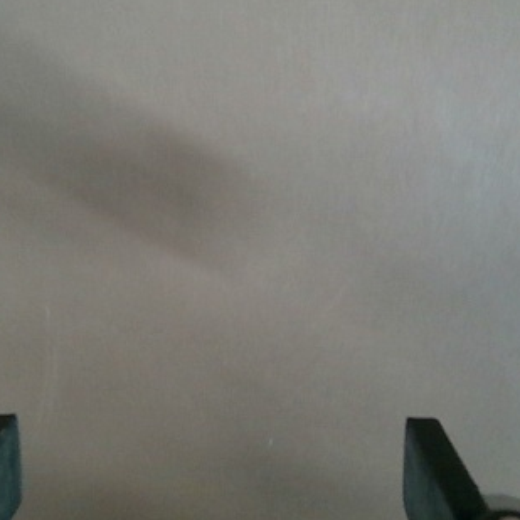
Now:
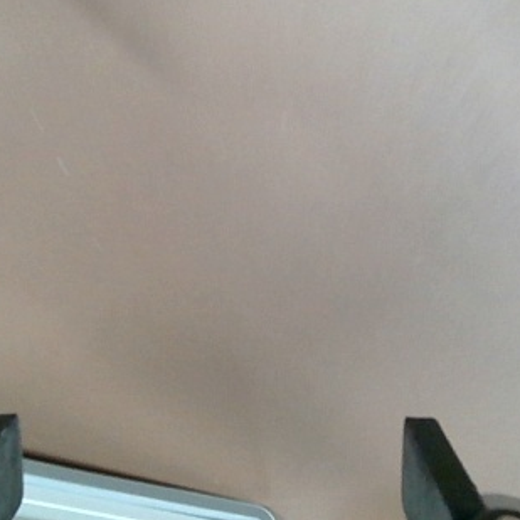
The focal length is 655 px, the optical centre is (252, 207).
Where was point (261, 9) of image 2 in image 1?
[209, 327]
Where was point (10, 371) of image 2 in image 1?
out of view
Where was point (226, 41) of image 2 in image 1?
[177, 369]
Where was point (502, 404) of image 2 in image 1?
out of view
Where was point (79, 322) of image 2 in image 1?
out of view
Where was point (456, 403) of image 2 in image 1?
out of view
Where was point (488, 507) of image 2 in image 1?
on the gripper
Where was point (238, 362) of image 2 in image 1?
out of view
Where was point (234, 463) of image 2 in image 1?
out of view
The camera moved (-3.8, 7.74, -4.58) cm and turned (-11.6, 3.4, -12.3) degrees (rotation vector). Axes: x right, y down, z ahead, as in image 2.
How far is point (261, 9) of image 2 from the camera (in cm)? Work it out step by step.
Match in image 1: (209, 327)
Lens distortion: small
With the camera's turn undone = (209, 327) rotated by (11.6, -3.4, 12.3) degrees = (161, 178)
Disparity in y = 178 - 9 = 169 px
Pixels from centre = 178 - 207 = -29 px
Depth = (focal length * move down - pixels from centre * move ahead) / disparity = (655 * 7.74 - (-29) * (-4.58)) / 169 = (5069.7 - 132.82) / 169 = 4936.88 / 169 = 29.2 cm
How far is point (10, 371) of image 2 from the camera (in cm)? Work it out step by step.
Match in image 1: out of view, so can't triangulate
Depth ≈ 38.8 cm
